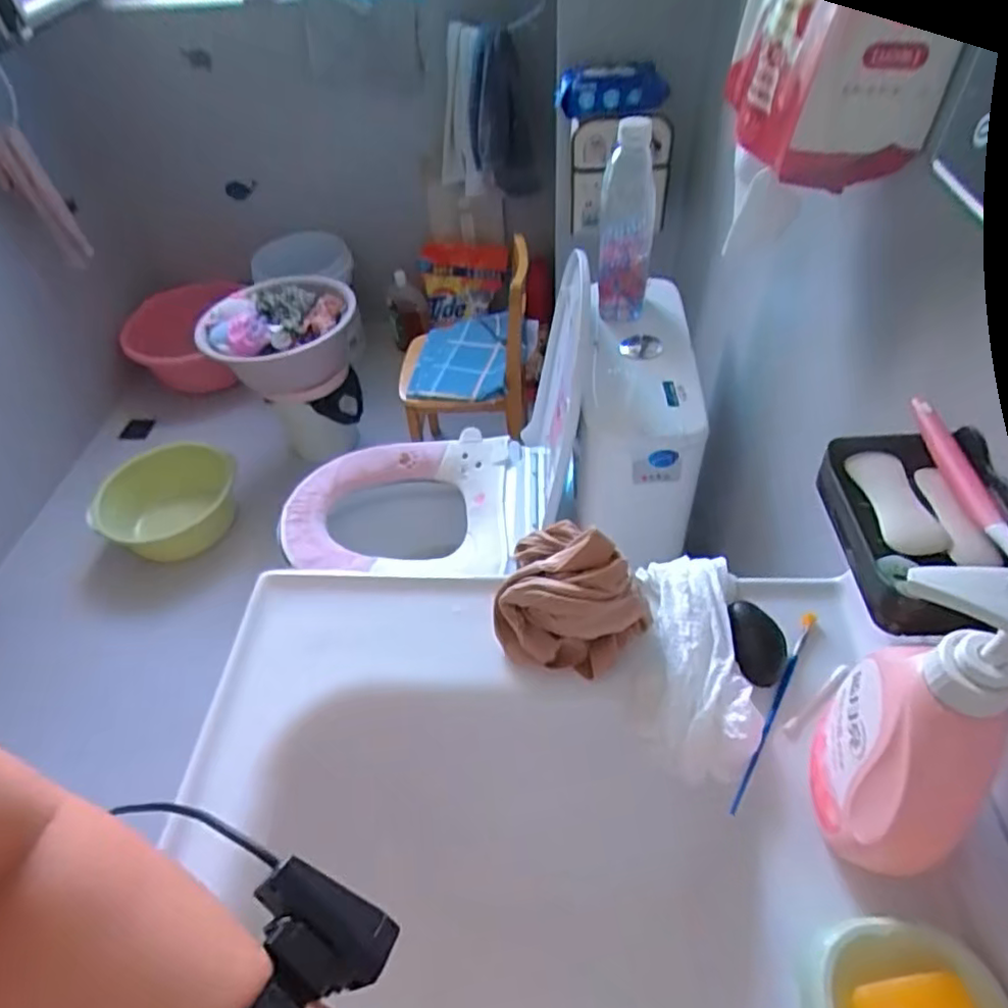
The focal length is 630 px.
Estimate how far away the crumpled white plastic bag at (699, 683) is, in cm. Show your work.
Edges: (667, 562), (720, 782)
True size ≈ 16.4 cm
Size in pixels = √((720 - 667)² + (782 - 562)²) = 226 px
Distance = focal length · true size / size in pixels = 630 · 16.4 / 226 = 45.7 cm
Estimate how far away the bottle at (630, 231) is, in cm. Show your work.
Edges: (631, 116), (624, 322)
True size ≈ 27.3 cm
Size in pixels = √((631 - 624)² + (322 - 116)²) = 206 px
Distance = focal length · true size / size in pixels = 630 · 27.3 / 206 = 83.5 cm
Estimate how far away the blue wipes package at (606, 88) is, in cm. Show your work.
Edges: (555, 95), (669, 86)
True size ≈ 19.2 cm
Size in pixels = √((669 - 555)² + (95 - 86)²) = 114 px
Distance = focal length · true size / size in pixels = 630 · 19.2 / 114 = 106.1 cm
